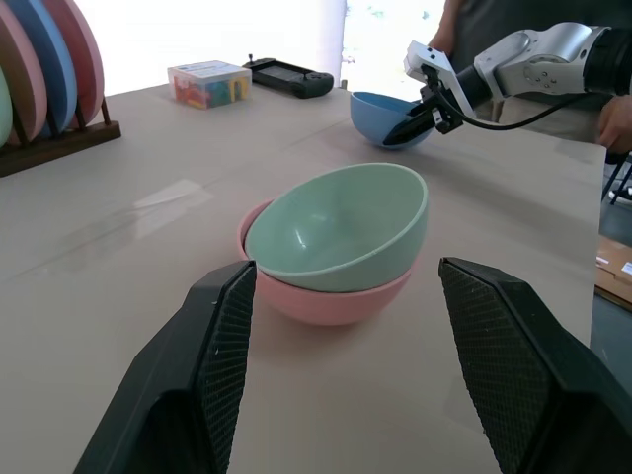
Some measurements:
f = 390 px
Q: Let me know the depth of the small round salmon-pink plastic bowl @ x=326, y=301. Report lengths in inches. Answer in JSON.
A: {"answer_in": 8.9}
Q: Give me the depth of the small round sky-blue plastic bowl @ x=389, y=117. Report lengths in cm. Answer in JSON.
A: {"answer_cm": 50.7}
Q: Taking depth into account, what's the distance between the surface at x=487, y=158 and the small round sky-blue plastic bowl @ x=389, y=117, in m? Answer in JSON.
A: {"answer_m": 0.163}
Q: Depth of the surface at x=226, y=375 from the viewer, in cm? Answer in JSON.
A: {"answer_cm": 7.1}
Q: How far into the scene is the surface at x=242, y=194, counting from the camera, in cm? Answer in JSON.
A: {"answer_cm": 43.8}
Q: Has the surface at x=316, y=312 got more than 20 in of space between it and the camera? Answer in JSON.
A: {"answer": false}
